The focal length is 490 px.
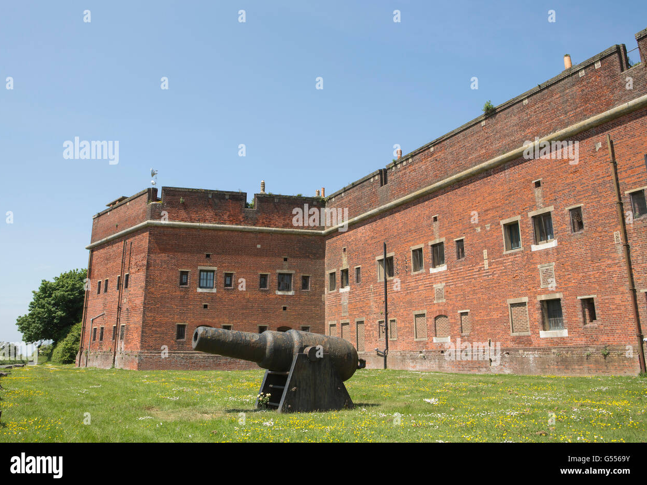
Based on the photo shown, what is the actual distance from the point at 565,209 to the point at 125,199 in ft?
86.1

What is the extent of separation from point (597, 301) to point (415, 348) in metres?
8.74

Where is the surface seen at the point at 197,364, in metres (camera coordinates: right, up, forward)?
(-7.03, -6.78, 27.51)

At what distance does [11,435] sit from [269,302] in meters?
23.2

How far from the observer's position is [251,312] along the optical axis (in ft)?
95.0

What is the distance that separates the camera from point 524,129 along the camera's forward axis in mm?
19206

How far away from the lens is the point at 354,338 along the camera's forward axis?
26.9 meters

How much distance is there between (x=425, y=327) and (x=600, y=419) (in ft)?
49.2

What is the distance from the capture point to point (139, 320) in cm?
2767

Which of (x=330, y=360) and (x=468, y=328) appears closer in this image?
(x=330, y=360)

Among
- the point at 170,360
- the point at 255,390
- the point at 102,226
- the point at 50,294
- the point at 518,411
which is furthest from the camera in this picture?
the point at 50,294

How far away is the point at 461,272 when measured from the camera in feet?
68.9

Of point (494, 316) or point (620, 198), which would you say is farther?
point (494, 316)

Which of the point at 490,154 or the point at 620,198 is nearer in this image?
the point at 620,198

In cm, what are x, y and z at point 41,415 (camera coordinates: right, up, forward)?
(-484, -296, 845)

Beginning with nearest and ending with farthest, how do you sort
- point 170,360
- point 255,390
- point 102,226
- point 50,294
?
point 255,390, point 170,360, point 102,226, point 50,294

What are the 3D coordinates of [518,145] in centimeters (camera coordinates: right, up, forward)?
(761, 377, 1931)

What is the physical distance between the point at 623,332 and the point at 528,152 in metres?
7.27

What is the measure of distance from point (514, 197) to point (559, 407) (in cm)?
1166

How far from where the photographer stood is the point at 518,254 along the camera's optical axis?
61.3 ft

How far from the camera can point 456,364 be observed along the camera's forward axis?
20.6m

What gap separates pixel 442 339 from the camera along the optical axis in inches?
846

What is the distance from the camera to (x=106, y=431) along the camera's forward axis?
7.02 metres
